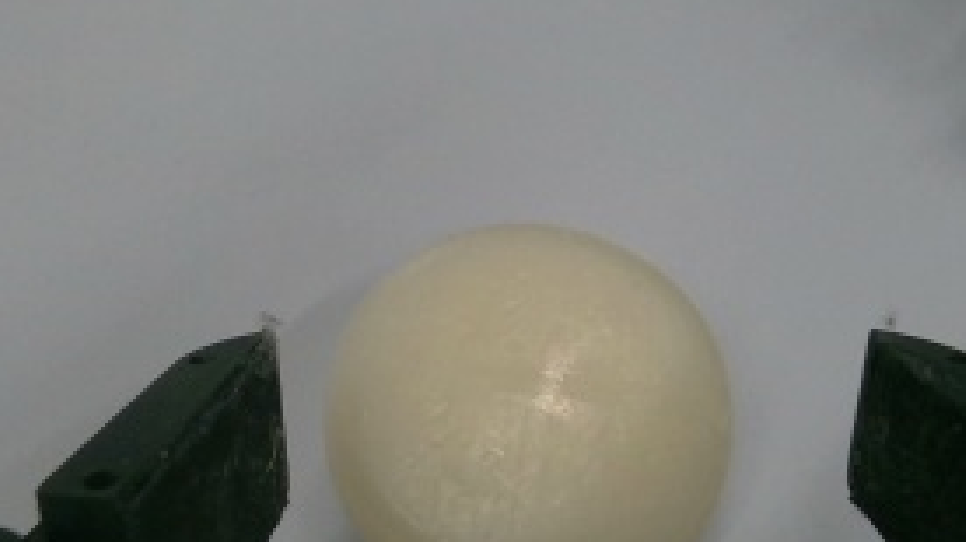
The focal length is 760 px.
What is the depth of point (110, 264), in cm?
16.5
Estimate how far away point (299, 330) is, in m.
0.159
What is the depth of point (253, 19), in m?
0.204
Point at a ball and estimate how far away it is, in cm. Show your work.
Location: (530, 428)
Opposite edges: (327, 428), (729, 428)
Apparent size = 729 - 327 = 402 px
Physical size ≈ 6.4 cm
Depth = focal length · physical size / apparent size = 760 · 6.4 / 402 = 12.1 cm
